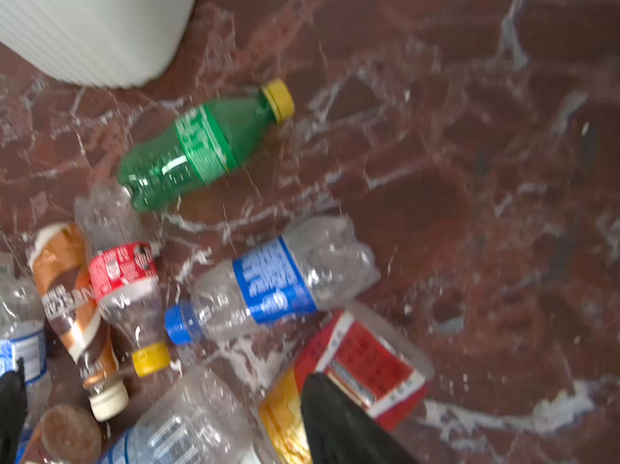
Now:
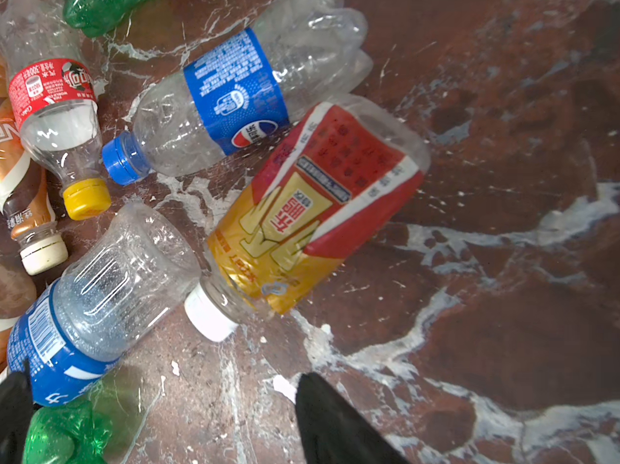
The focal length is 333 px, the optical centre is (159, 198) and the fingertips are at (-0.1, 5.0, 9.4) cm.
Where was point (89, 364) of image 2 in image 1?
out of view
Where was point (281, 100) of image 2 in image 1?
[312, 301]
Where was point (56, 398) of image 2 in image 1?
out of view
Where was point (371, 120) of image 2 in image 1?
[385, 338]
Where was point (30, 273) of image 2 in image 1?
[98, 419]
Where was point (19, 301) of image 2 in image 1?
[90, 449]
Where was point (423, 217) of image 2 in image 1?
[436, 395]
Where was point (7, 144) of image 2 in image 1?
[84, 307]
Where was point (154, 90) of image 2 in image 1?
[208, 275]
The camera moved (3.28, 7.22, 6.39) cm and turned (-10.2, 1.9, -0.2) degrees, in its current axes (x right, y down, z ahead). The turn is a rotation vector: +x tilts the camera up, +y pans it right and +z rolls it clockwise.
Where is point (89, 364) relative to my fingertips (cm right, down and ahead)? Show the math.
Same point in image 1: out of view, so can't triangulate
Estimated depth ~ 19.2 cm
Right of the camera ~ -4.1 cm
Down from the camera ~ 9.0 cm
Offset = (right, down, depth) - fingertips = (-4.1, 9.0, 19.2) - (-0.1, 5.0, 9.4) = (-4.0, 4.0, 9.8) cm
Would closing now pinch that exact spot? no
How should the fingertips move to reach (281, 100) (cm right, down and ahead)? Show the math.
Same point in image 1: (312, 301)
Lens distortion: small, but non-square pixels can throw off triangulation
Estimated depth ~ 17.0 cm
Right of the camera ~ 6.3 cm
Down from the camera ~ -4.7 cm
Offset = (right, down, depth) - fingertips = (6.3, -4.7, 17.0) - (-0.1, 5.0, 9.4) = (6.4, -9.7, 7.6) cm
Would closing now pinch that exact spot? no
